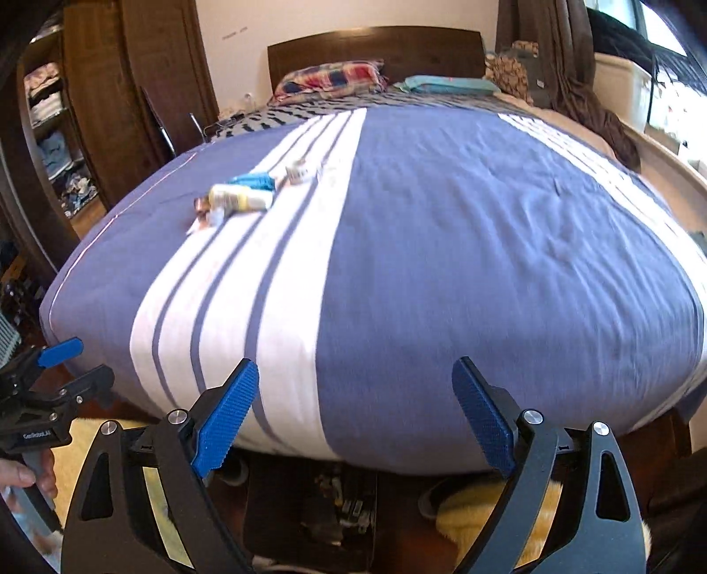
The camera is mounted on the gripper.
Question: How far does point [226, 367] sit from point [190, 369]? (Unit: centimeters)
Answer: 3.9cm

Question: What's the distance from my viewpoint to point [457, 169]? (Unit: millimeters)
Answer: 315mm

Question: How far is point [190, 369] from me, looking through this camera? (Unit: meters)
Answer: 0.182m

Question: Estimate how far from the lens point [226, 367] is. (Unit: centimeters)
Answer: 17.5cm

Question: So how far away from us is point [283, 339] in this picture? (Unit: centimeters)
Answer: 17.3cm

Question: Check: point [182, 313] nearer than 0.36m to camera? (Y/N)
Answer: Y

